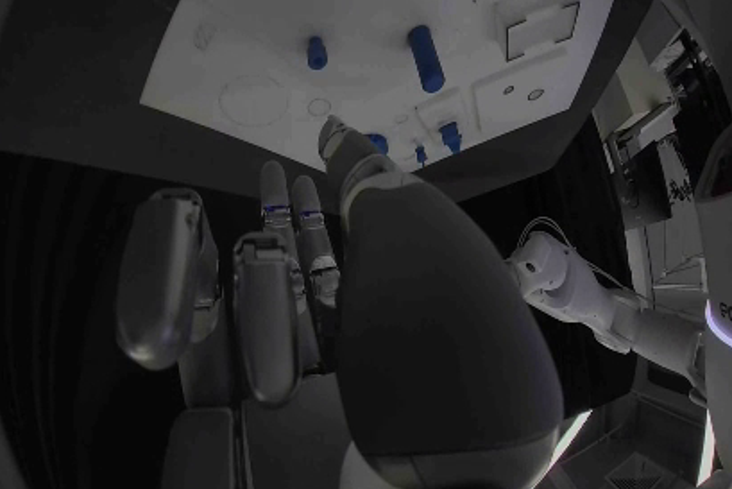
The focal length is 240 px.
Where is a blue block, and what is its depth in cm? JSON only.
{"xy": [423, 45], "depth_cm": 13.9}
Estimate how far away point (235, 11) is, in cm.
9.9
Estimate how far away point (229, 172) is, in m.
0.277
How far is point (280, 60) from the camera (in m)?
0.142
